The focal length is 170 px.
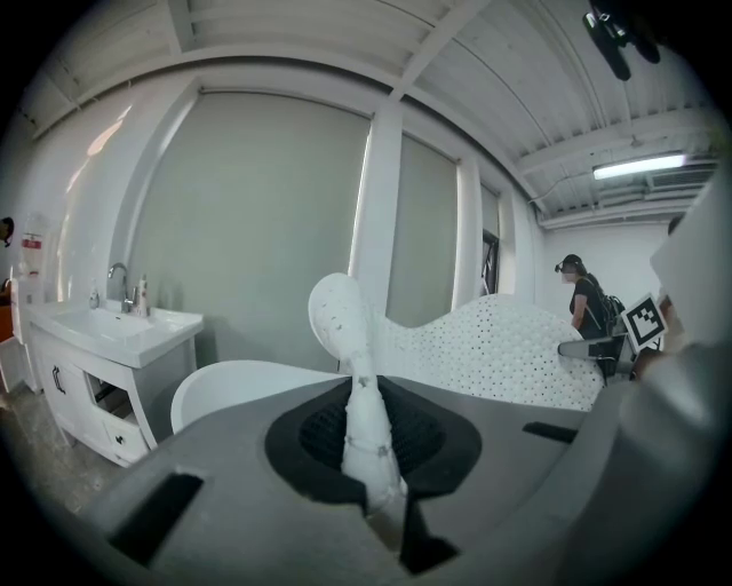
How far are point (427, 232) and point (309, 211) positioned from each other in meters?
0.95

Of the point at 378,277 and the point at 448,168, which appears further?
the point at 448,168

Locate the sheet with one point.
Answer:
(515, 349)

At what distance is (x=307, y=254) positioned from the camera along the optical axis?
1.01 m

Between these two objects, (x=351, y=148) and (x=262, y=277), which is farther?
(x=351, y=148)

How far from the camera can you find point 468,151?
4.415 feet

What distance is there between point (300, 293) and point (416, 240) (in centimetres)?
97.3

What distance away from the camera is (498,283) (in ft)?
6.07

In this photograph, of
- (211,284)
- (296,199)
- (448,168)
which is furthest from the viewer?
(448,168)

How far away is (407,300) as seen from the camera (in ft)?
4.34

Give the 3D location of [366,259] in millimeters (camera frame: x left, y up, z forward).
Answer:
(-9, 195, 1014)

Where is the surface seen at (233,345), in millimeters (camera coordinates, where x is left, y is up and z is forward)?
(781, -317, 861)

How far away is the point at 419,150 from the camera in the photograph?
1330mm

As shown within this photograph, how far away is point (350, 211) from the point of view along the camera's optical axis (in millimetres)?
1102

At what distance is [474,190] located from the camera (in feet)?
4.48

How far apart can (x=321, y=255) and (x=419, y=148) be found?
1.43m

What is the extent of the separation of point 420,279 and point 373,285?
0.52 metres

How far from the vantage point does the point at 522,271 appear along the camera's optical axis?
5.677 feet
